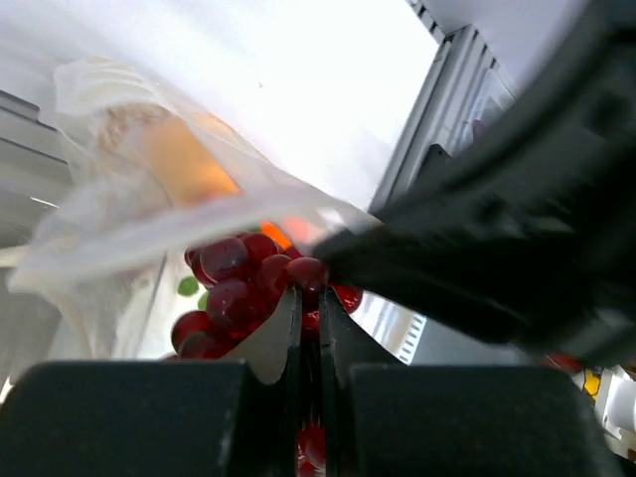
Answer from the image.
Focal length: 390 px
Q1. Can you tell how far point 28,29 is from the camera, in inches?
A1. approximately 11.0 in

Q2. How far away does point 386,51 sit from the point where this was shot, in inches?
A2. approximately 19.3 in

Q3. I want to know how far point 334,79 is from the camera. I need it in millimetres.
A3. approximately 444 mm

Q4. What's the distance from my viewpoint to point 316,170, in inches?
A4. approximately 17.2 in

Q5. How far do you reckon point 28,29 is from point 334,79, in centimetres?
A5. approximately 28.4 cm

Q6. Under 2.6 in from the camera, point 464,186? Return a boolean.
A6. false

